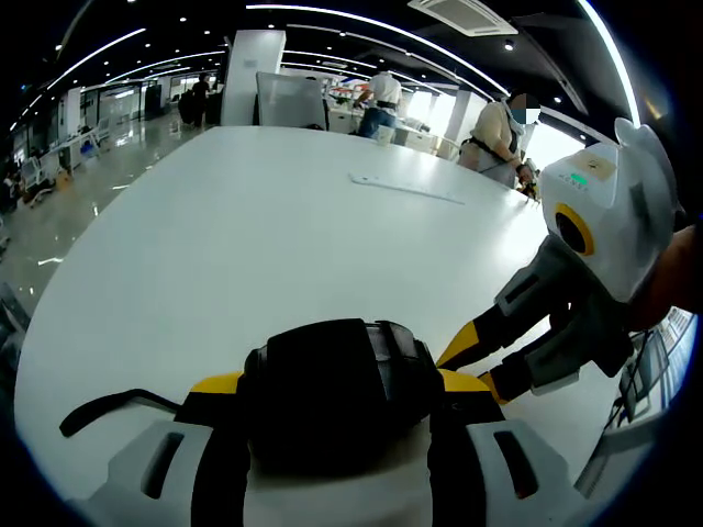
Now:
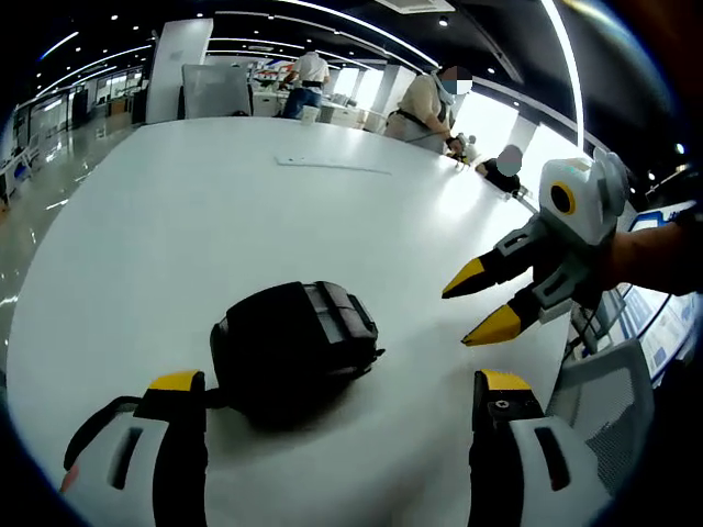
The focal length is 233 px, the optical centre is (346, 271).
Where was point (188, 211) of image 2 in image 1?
[251, 215]
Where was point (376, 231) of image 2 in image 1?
[443, 262]
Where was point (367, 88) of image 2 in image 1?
[440, 114]
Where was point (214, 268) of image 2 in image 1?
[268, 277]
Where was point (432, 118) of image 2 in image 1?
[501, 146]
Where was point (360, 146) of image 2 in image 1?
[434, 173]
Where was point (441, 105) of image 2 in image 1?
[511, 135]
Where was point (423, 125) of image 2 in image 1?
[494, 154]
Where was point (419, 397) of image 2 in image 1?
hidden
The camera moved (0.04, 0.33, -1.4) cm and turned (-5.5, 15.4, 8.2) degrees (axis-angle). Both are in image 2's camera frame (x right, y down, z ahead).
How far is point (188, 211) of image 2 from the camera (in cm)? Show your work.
Match in image 1: (251, 215)
Lens distortion: too large to triangulate
Estimated depth ≈ 24.6 cm
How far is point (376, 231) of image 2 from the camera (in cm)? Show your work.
Match in image 1: (443, 262)
Lens distortion: small
With the camera's turn undone = (443, 262) rotated by (5.5, -15.4, -8.2) degrees = (373, 232)
Shift in x = 373 - 376 = -3 px, too small to triangulate
Estimated depth ≈ 34.1 cm
